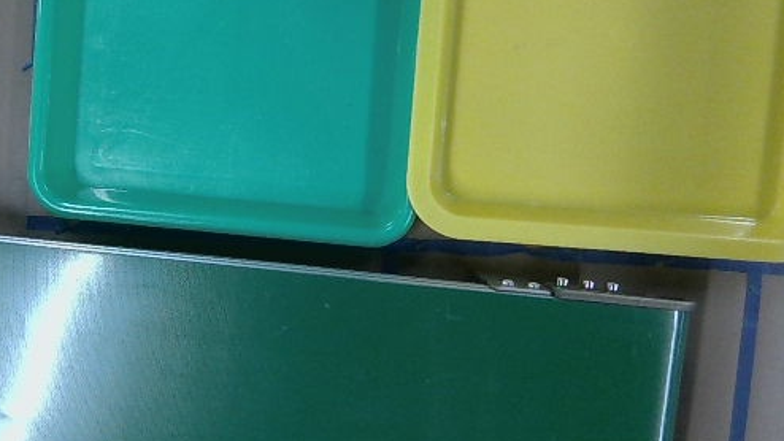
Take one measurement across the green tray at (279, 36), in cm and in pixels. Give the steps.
True size ≈ 24.1 cm
Opposite edges: (38, 24), (415, 43)
Size in pixels = √((415 − 38)² + (43 − 24)²) = 377 px
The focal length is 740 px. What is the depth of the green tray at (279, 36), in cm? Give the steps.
Depth = focal length × true size / size in pixels = 740 × 24.1 / 377 = 47.3 cm
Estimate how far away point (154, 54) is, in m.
0.49
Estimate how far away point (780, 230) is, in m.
0.46
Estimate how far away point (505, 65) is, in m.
0.48
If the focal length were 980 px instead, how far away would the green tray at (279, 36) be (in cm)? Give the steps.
Depth = focal length × true size / size in pixels = 980 × 24.1 / 377 = 62.6 cm
